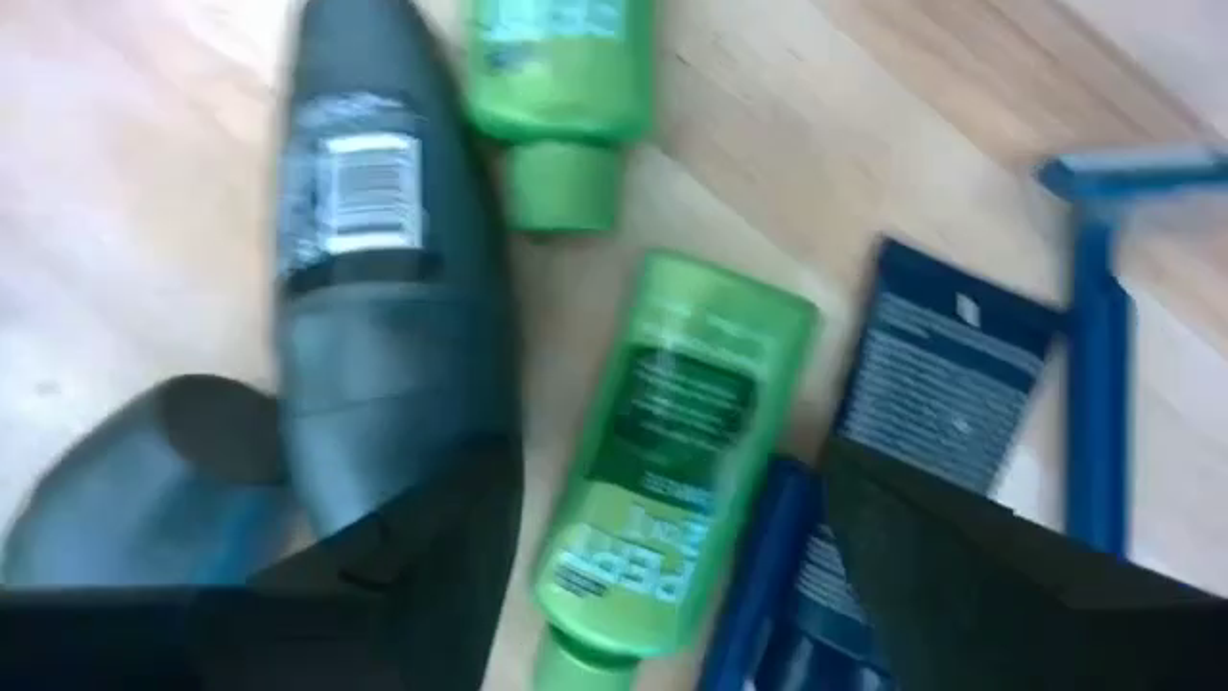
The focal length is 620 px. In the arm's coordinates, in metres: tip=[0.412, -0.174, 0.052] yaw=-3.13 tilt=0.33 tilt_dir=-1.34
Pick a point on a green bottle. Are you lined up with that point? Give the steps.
Green bottle: pixel (662, 463)
Spot straight below the gripper: (675, 449)
Gap right in the image ≈ -0.002 m
Gap up in the image ≈ -0.003 m
Image right, in the arm's axes = (cos(yaw), sin(yaw)) = (cos(-3.13), sin(-3.13)) = (-1.000, -0.012)
Image up, in the arm's axes = (-sin(yaw), cos(yaw)) = (0.012, -1.000)
Move = gap right × image right + gap up × image up = -0.002 × (-1.000, -0.012) + (-0.003) × (0.012, -1.000) = (0.002, 0.003) m
New position = tip + move = (0.412, -0.174) + (0.002, 0.003) = (0.414, -0.171) m
Distance to move = √(0.002² + 0.003²) = 0.004 m
Lined up (within 0.02 m)? 0.004 < 0.02, so yes
